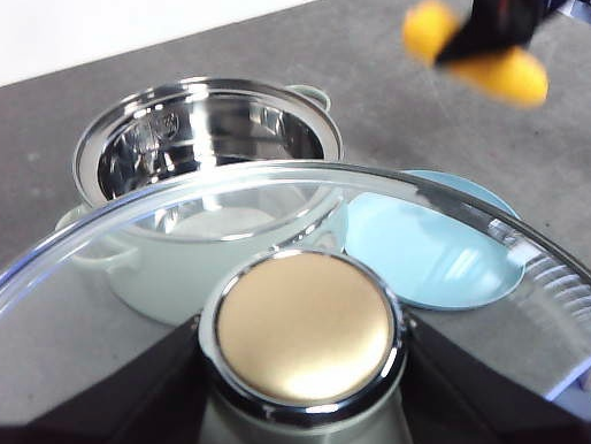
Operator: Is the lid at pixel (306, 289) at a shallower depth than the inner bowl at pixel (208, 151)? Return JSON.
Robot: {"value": true}
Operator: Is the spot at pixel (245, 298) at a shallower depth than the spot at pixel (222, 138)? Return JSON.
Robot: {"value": true}
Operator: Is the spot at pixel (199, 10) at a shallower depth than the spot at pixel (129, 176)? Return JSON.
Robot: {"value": false}
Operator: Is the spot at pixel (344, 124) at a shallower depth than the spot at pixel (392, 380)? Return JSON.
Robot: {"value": false}
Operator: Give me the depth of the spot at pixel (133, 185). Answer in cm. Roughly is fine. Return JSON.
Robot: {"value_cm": 54}
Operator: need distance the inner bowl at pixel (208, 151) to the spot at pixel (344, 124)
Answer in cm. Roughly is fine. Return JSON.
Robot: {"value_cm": 23}
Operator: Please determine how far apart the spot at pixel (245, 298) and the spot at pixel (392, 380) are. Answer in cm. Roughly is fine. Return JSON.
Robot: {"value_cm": 3}
